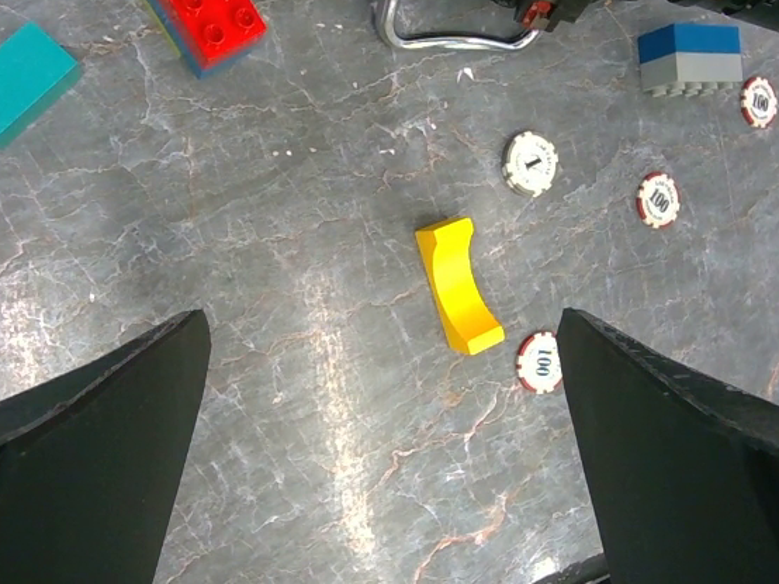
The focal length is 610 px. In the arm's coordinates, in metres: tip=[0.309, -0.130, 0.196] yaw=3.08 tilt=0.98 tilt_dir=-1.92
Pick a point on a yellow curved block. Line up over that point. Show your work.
Yellow curved block: at (459, 286)
Where the gripper would land: (250, 297)
Gap right in the picture ≈ 0.121 m
Gap up in the picture ≈ 0.004 m
Picture right, in the arm's axes = (cos(yaw), sin(yaw)) = (cos(3.08), sin(3.08)) = (-0.998, 0.062)
Picture up, in the arm's axes = (-sin(yaw), cos(yaw)) = (-0.062, -0.998)
Move = gap right × picture right + gap up × picture up = 0.121 × (-0.998, 0.062) + 0.004 × (-0.062, -0.998) = (-0.121, 0.004) m
New position = tip + move = (0.309, -0.130) + (-0.121, 0.004) = (0.188, -0.126) m
Length of the move = √((-0.121)² + 0.004²) = 0.121 m
Lined up before moving (within 0.02 m)? 0.121 ≥ 0.02, so no
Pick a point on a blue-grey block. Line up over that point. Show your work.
Blue-grey block: at (689, 56)
Where the gripper would land: (250, 297)
Gap right in the picture ≈ 0.283 m
Gap up in the picture ≈ 0.156 m
Picture right, in the arm's axes = (cos(yaw), sin(yaw)) = (cos(3.08), sin(3.08)) = (-0.998, 0.062)
Picture up, in the arm's axes = (-sin(yaw), cos(yaw)) = (-0.062, -0.998)
Move = gap right × picture right + gap up × picture up = 0.283 × (-0.998, 0.062) + 0.156 × (-0.062, -0.998) = (-0.292, -0.138) m
New position = tip + move = (0.309, -0.130) + (-0.292, -0.138) = (0.017, -0.268) m
Length of the move = √((-0.292)² + (-0.138)²) = 0.323 m
Lined up before moving (within 0.02 m)? 0.323 ≥ 0.02, so no
